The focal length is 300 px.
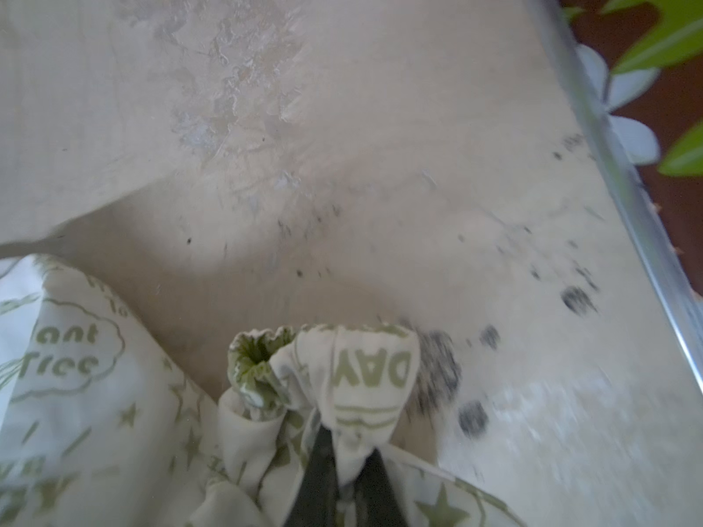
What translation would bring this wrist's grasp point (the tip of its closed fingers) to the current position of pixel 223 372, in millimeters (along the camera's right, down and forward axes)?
(-77, 12, 85)

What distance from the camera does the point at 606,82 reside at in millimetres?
243

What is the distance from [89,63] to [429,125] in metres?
0.227

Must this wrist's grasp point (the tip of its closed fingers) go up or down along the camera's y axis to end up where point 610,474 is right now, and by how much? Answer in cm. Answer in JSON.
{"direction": "down", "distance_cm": 6.9}

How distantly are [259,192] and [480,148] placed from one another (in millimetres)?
144

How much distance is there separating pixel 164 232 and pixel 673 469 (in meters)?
0.343

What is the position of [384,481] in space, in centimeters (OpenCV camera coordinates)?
(0.7, 4.6, 6.7)

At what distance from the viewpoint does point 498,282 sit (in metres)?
0.189

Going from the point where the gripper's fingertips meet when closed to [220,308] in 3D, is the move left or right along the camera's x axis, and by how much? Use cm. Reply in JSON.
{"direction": "left", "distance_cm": 7.9}

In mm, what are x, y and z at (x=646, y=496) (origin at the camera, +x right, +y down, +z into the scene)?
(179, 132, 185)

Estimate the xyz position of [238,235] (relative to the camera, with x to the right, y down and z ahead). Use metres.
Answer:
(-0.072, -0.017, 0.185)

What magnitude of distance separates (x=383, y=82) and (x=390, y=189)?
0.067m

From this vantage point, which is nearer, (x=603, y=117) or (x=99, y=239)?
(x=99, y=239)

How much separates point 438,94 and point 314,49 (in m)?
0.086

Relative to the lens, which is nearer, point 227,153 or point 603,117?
point 227,153

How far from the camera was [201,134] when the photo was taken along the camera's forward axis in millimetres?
188

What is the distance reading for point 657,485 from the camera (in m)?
0.186

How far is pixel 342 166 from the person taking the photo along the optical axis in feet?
0.625

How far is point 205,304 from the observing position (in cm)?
18.2

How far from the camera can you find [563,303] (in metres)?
0.189

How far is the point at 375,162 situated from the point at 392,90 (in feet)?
0.152

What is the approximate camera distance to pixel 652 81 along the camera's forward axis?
214mm

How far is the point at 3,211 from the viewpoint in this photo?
18.1 centimetres

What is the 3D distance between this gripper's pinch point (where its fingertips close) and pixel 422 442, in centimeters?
11.0

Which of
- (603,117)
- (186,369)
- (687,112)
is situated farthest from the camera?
(603,117)

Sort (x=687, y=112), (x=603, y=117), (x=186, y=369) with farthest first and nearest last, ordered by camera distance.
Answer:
(x=603, y=117) > (x=687, y=112) > (x=186, y=369)
